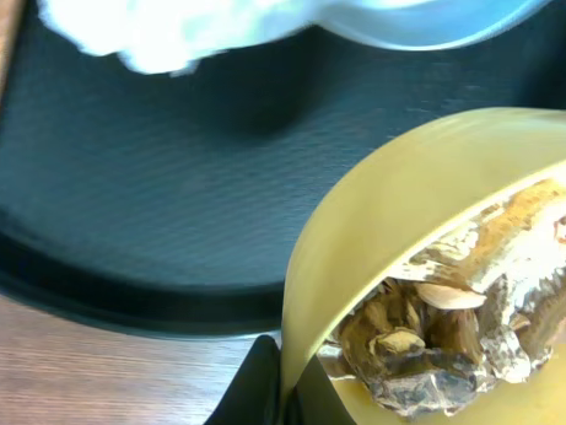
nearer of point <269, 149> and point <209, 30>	point <209, 30>
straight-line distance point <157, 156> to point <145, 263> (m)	0.055
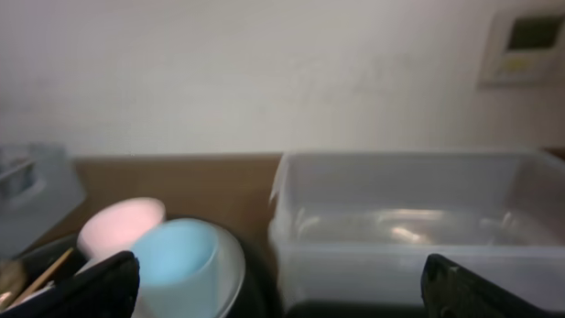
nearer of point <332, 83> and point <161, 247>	point <161, 247>
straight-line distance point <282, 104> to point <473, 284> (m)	0.547
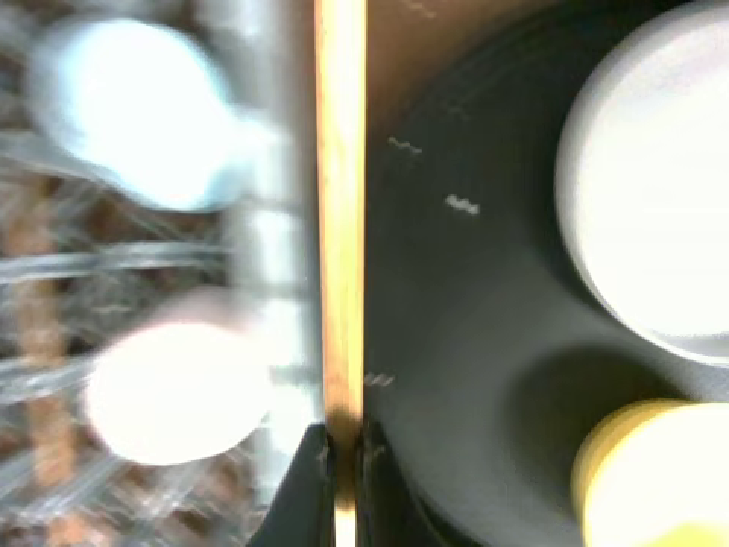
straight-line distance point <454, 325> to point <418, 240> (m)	0.054
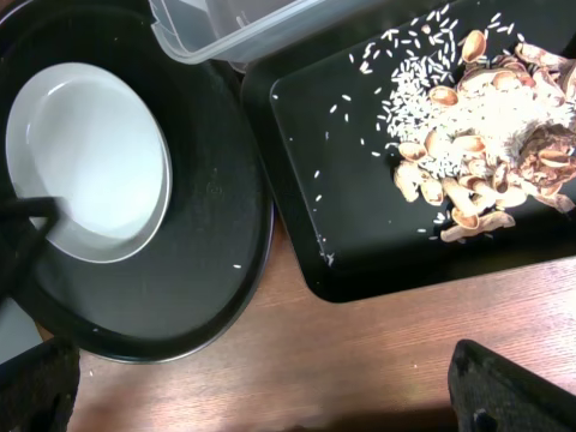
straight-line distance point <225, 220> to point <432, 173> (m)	0.176
